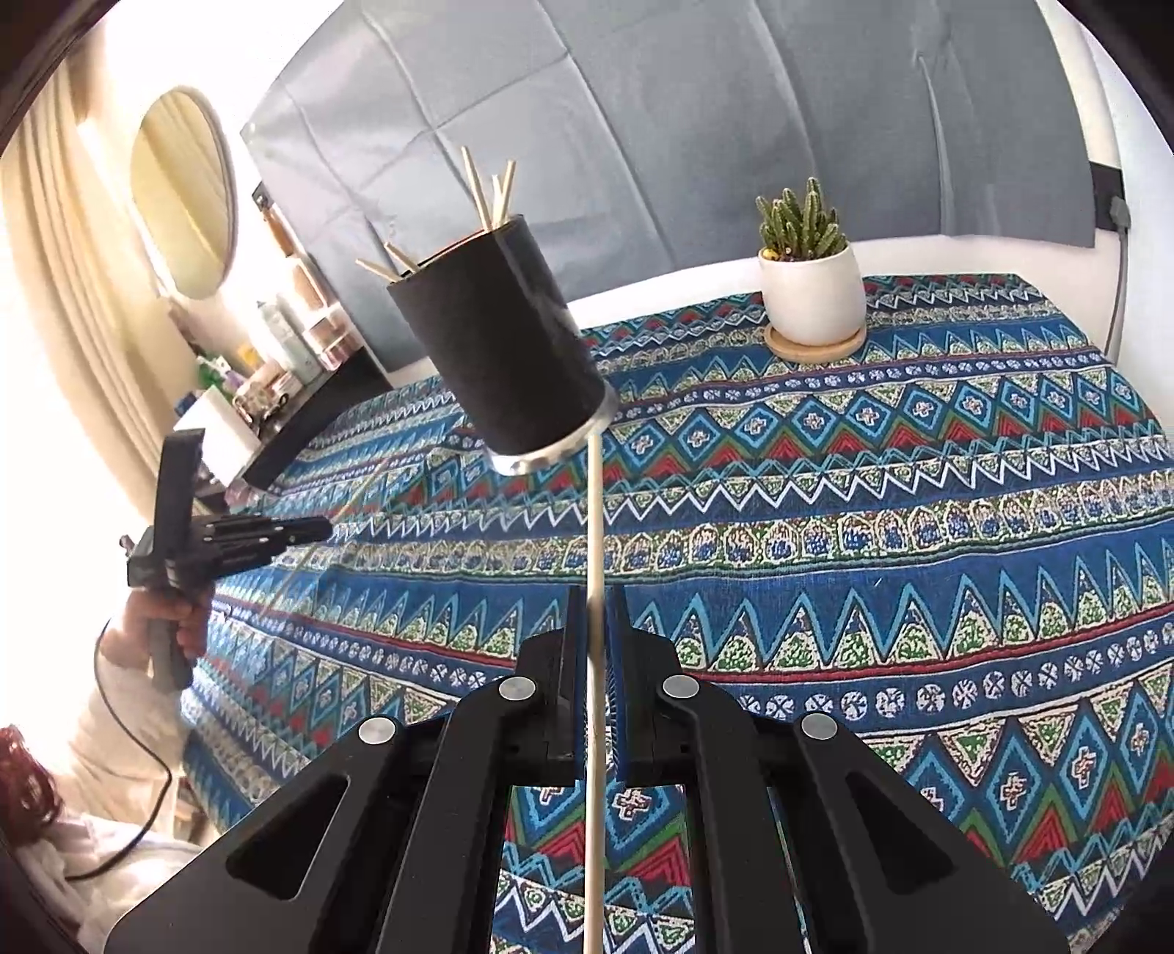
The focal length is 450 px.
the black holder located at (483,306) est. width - 98 millimetres
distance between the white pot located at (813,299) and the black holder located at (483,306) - 213 millimetres
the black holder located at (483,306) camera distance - 255 millimetres
